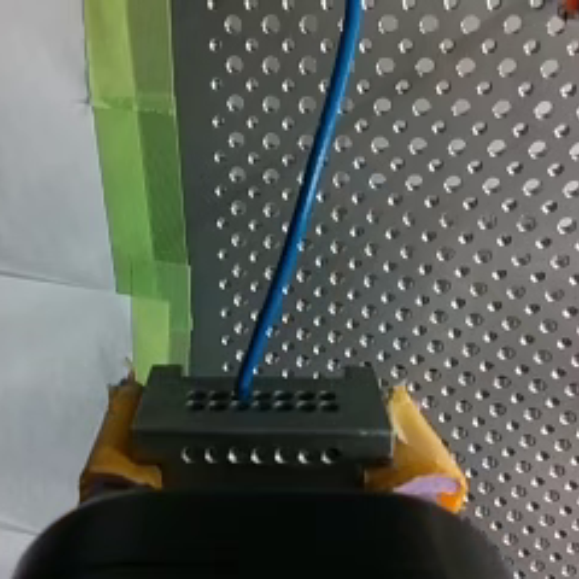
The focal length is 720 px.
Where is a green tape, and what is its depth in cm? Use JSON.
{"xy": [121, 30], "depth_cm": 39.7}
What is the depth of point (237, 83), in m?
0.395
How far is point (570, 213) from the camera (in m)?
0.386
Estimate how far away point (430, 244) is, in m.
0.411
